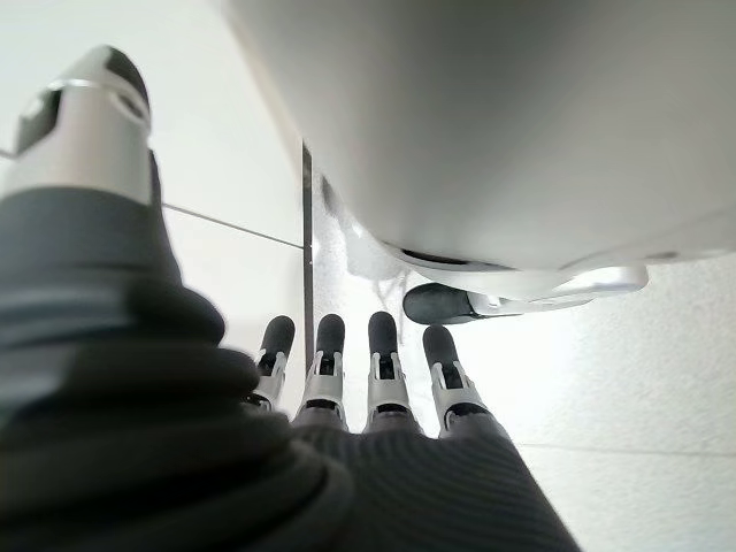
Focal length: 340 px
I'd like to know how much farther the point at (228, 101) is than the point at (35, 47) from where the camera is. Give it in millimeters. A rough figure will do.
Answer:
146mm
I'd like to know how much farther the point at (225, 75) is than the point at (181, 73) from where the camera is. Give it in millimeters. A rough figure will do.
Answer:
51mm
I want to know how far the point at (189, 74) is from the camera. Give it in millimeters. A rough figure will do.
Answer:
263mm
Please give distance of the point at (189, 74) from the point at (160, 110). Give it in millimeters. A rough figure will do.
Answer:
51mm
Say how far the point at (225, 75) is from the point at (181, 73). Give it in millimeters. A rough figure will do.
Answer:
61mm
